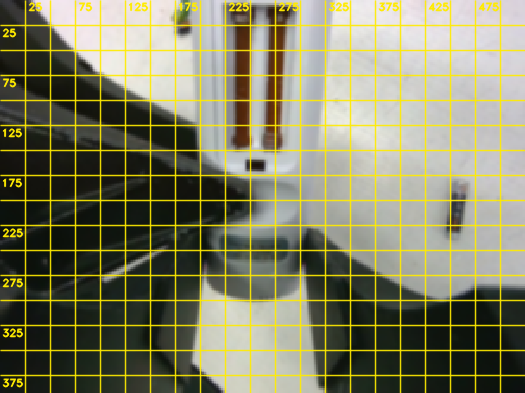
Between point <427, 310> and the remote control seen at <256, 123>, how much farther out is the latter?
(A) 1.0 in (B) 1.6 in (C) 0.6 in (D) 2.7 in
(D)
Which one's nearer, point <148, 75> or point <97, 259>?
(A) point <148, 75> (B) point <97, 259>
(B)
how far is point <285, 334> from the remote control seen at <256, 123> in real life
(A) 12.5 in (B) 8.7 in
(B)
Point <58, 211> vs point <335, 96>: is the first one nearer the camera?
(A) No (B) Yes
(B)
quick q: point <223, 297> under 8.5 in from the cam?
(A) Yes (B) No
(B)
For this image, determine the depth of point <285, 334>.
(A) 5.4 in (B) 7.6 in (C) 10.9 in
(C)
